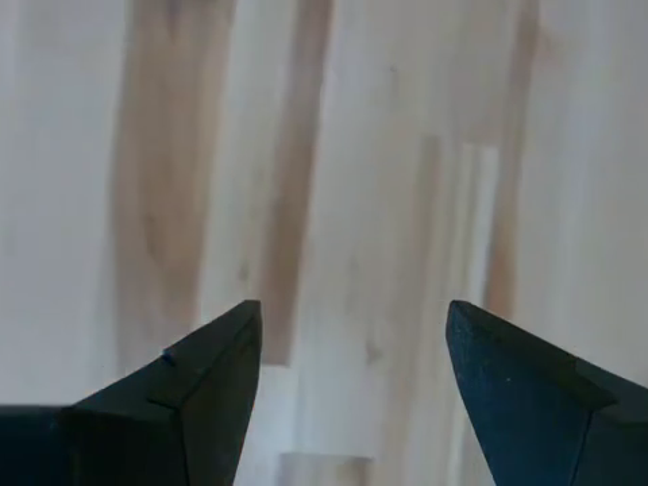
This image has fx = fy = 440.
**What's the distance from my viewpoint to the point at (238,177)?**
About 0.199 meters from the camera.

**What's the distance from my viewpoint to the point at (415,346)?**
About 0.212 meters from the camera.

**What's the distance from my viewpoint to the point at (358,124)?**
About 0.204 meters from the camera.

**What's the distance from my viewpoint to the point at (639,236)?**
About 0.223 meters from the camera.

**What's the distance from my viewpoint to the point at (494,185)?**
About 0.213 meters from the camera.

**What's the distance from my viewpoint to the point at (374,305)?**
About 0.209 meters from the camera.

